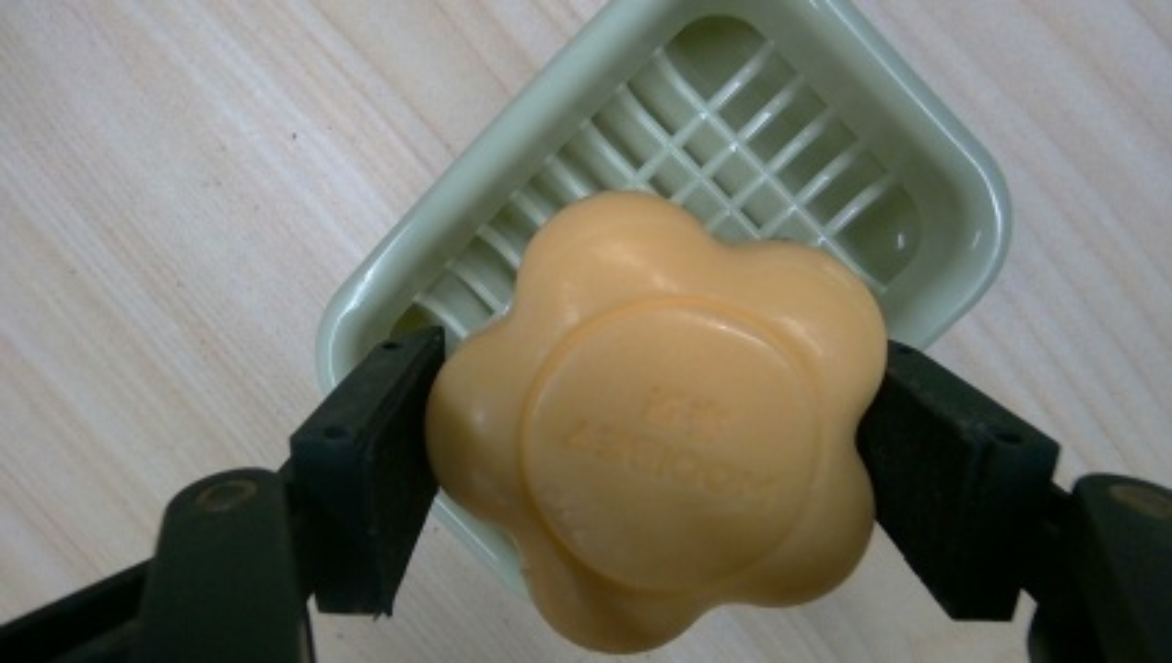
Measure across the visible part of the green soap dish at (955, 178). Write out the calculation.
Actual span ≈ 10.4 cm
Opposite edges: (421, 199), (992, 157)
Span in the image = √((992 − 421)² + (199 − 157)²) = 573 px
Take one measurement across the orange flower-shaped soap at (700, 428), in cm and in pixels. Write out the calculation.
Actual span ≈ 5.6 cm
Opposite edges: (429, 407), (851, 440)
Span in the image = √((851 − 429)² + (440 − 407)²) = 423 px
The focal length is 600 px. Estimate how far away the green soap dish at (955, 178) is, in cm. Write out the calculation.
Depth = focal length × actual span ÷ span in the image = 600 × 10.4 ÷ 573 = 10.9 cm
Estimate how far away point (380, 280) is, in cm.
11.5
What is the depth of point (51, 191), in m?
0.152
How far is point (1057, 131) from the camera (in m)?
0.133
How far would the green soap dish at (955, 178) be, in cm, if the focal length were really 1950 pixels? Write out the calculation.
Depth = focal length × actual span ÷ span in the image = 1950 × 10.4 ÷ 573 = 35.4 cm
